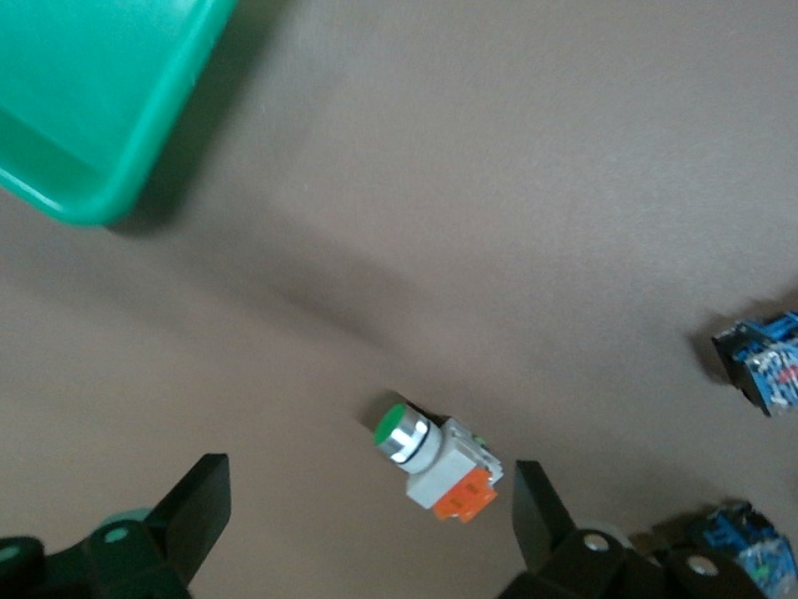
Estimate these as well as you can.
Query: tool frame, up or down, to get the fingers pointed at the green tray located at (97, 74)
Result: For pointing at the green tray located at (97, 74), the required vertical shift in the gripper frame is up.
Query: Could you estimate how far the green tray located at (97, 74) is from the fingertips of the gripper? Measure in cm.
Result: The distance from the fingertips to the green tray is 20.7 cm.
